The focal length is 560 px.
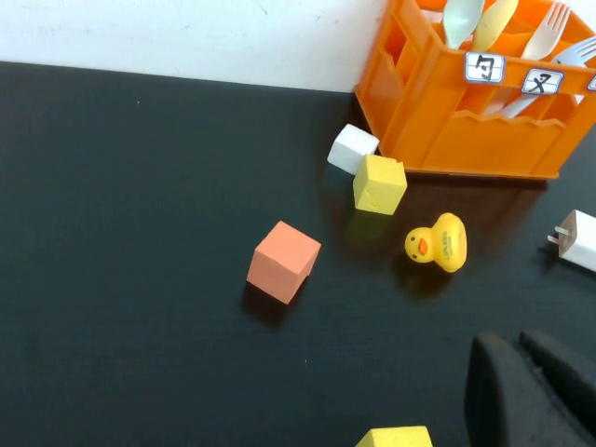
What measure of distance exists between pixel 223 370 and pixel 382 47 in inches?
15.12

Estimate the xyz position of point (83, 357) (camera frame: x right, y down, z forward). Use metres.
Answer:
(-0.132, 0.079, 0.354)

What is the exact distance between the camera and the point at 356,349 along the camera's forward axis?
41.0cm

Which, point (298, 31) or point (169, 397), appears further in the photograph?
point (298, 31)

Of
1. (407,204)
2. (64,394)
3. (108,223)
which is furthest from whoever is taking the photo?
(407,204)

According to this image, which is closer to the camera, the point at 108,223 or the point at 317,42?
the point at 108,223

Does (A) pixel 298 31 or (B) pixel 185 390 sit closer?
(B) pixel 185 390

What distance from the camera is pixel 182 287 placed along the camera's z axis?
41.0 centimetres

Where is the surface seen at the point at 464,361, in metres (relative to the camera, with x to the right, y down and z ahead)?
(0.129, 0.099, 0.429)

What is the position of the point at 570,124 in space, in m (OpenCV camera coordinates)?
(0.275, -0.107, 0.566)

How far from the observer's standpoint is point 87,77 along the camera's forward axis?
0.556m

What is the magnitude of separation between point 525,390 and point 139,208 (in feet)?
1.319

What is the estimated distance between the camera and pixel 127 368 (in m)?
0.356

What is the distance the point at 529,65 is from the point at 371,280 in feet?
0.766

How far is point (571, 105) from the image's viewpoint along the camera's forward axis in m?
0.558

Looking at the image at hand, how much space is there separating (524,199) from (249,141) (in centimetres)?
29.8

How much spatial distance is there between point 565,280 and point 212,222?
32.9cm

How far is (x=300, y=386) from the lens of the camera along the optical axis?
37.8 cm

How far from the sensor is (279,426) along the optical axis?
1.166ft

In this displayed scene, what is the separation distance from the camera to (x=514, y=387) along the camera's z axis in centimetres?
8.8

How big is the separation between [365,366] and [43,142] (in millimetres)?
323

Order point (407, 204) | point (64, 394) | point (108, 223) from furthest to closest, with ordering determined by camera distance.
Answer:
1. point (407, 204)
2. point (108, 223)
3. point (64, 394)

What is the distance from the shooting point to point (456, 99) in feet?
1.672
